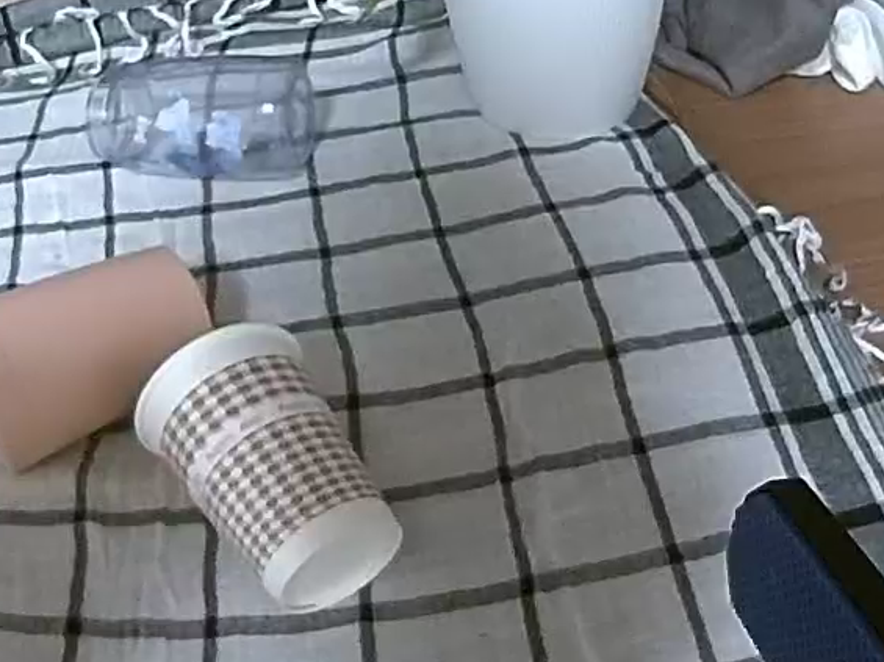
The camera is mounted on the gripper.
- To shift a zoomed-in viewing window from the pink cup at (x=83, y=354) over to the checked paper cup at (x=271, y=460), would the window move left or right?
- Right
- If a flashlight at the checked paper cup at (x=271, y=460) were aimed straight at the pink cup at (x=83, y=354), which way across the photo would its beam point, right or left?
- Left
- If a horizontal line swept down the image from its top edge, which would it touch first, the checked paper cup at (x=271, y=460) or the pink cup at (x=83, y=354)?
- The pink cup
